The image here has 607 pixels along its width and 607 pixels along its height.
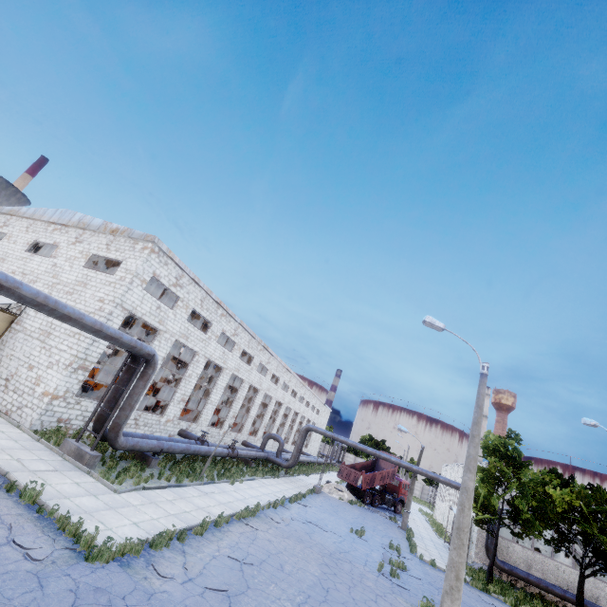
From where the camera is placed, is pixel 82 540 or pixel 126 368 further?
pixel 126 368

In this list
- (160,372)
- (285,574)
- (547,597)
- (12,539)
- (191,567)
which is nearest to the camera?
(12,539)

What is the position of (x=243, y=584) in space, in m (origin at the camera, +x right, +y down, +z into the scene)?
(-1.76, 8.20, 8.85)

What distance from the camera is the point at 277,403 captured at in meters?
44.0

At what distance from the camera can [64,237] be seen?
68.3ft

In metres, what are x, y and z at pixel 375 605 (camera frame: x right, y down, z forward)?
(2.57, 10.84, 10.89)

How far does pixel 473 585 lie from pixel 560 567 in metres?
11.1

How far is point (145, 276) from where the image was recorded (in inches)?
715

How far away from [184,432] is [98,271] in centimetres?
1357

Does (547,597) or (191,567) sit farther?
(547,597)

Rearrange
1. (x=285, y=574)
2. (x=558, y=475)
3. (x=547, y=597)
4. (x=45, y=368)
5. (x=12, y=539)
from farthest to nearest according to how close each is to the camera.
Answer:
1. (x=547, y=597)
2. (x=558, y=475)
3. (x=45, y=368)
4. (x=285, y=574)
5. (x=12, y=539)

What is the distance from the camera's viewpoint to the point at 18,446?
12.0 meters

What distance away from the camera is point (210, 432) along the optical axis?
2797 centimetres

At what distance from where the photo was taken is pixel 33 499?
856cm

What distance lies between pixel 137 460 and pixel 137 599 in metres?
9.91

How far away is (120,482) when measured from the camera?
12.2m

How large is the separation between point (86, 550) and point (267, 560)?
246 inches

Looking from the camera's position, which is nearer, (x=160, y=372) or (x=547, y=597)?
(x=547, y=597)

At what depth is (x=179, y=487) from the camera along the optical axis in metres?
14.7

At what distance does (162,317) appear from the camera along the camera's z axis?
20.0 metres

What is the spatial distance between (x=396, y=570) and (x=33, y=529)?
14.8 meters

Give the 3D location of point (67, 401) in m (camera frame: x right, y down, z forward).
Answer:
(-12.10, 5.04, 15.58)

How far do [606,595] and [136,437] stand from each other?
3458 centimetres
